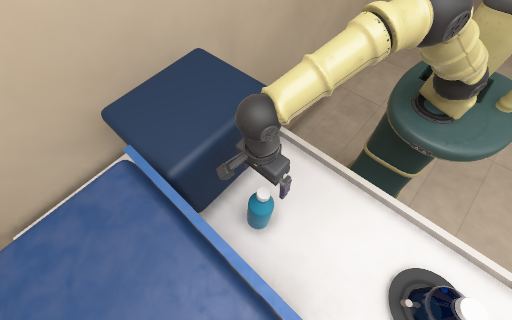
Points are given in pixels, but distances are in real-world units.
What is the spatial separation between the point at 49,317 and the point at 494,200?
2.327 metres

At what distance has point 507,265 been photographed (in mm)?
1405

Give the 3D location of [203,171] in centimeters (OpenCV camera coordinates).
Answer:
(-13.4, 2.9, 59.2)

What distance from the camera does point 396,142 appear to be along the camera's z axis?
39.18 inches

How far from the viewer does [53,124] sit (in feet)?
2.185

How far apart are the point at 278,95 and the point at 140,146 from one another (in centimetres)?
39.0

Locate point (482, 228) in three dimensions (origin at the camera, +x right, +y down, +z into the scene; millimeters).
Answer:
(1483, 448, 1520)

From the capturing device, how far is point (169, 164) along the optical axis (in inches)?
20.85

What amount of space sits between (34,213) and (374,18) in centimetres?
107.1

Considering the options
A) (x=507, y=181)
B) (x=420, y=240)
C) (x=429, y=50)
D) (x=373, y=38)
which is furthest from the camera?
(x=507, y=181)

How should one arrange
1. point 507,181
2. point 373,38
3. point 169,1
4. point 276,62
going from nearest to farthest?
1. point 373,38
2. point 169,1
3. point 276,62
4. point 507,181

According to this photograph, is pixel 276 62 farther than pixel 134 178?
Yes

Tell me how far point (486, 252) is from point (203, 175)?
73.42 inches

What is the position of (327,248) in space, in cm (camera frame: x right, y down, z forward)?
(20.2, 25.1, 65.8)

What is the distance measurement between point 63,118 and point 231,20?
0.684 metres

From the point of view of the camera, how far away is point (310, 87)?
0.334m

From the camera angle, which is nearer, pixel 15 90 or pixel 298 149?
pixel 15 90

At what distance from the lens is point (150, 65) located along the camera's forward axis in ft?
2.567

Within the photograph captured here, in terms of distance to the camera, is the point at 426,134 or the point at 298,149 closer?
the point at 426,134

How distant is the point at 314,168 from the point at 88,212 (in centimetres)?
62.7

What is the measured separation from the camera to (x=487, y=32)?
24.17 inches

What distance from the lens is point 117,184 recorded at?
0.444 meters

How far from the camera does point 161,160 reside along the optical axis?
537 mm
